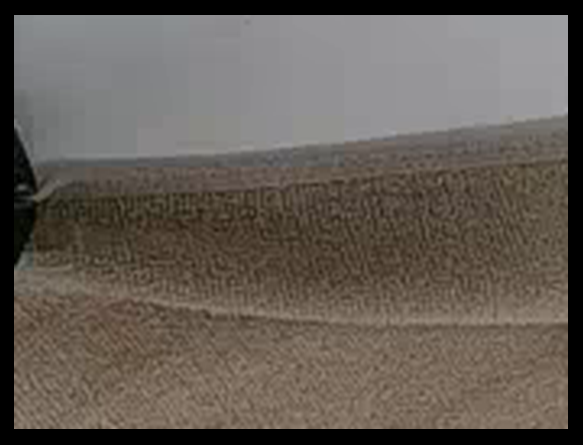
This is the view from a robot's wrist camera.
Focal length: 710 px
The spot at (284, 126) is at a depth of 25.7 centimeters.
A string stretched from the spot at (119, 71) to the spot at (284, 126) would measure 6.2 centimeters.
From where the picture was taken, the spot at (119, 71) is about 24.6 centimeters away.
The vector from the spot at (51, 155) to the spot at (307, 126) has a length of 9.4 centimeters.
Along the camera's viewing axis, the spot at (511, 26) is 25.0 centimeters out.
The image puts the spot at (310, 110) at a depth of 25.6 centimeters.
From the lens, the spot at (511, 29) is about 25.1 centimeters away.
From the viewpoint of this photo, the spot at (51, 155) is 25.3 centimeters away.
